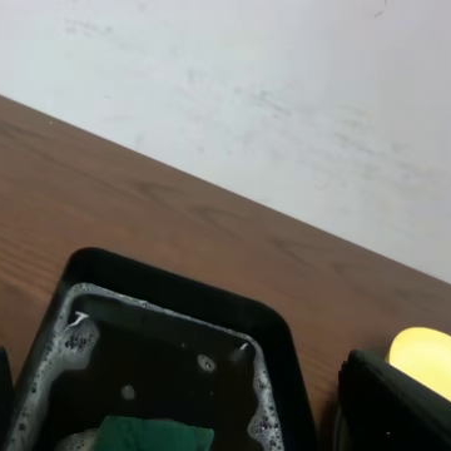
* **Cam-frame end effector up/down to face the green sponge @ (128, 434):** down
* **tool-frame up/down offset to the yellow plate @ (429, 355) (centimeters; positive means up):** -22
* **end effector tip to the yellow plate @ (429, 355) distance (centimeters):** 41
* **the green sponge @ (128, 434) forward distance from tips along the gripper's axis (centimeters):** 8
